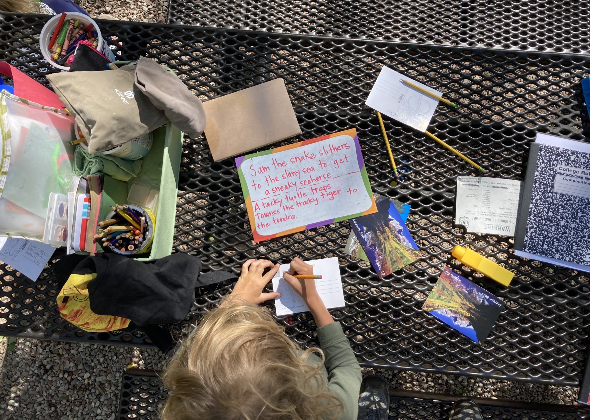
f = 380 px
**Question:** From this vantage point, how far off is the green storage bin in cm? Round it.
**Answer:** 77

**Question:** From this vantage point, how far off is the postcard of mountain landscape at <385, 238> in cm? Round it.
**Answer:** 83

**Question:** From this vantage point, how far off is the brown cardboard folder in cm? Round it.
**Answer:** 84

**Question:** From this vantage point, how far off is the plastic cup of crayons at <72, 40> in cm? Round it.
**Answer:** 75

